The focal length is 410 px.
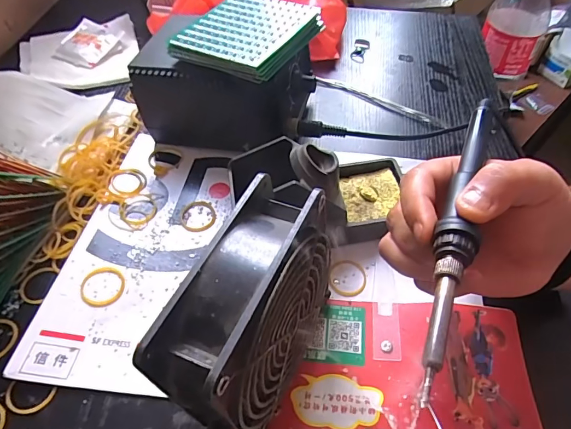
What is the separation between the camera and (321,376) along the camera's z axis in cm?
27.9

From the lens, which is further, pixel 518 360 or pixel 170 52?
pixel 170 52

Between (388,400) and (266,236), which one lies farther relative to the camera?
(388,400)

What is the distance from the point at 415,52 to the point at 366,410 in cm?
43.7

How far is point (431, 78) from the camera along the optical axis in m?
0.482

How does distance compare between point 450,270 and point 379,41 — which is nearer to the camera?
point 450,270

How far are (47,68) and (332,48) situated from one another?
1.074 feet

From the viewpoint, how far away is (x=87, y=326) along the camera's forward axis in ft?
1.016

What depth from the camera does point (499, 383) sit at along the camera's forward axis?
26.9 cm

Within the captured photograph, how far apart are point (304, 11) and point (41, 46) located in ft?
1.116

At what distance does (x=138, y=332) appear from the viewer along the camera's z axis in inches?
12.16

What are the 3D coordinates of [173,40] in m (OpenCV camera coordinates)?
(-0.091, -0.144, 0.353)

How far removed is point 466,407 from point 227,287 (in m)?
0.185

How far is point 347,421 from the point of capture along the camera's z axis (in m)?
0.262

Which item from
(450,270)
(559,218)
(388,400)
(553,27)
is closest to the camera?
(450,270)

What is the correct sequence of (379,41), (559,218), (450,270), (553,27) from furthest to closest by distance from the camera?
(553,27)
(379,41)
(559,218)
(450,270)

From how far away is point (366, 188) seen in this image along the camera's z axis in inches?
14.11

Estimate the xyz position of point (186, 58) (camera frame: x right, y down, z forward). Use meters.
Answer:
(-0.080, -0.128, 0.350)

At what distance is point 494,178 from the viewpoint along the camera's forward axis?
0.188 meters

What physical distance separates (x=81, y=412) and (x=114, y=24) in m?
0.449

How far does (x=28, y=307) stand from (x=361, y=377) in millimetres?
249

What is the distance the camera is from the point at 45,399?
28.4 centimetres

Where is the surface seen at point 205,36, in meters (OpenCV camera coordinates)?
(-0.065, -0.149, 0.354)
